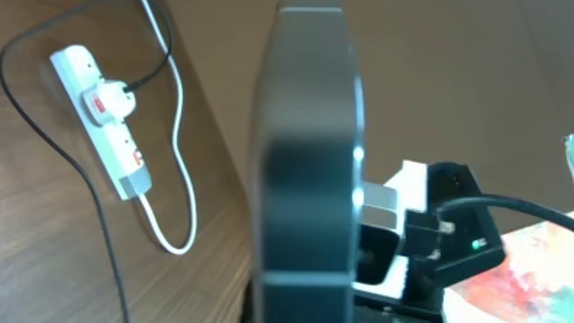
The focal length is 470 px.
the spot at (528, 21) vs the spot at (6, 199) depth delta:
411 millimetres.
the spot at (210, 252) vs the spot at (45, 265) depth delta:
329 millimetres.
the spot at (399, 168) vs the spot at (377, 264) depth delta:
765 millimetres.
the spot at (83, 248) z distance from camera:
520 millimetres.
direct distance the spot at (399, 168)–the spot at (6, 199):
722 millimetres.
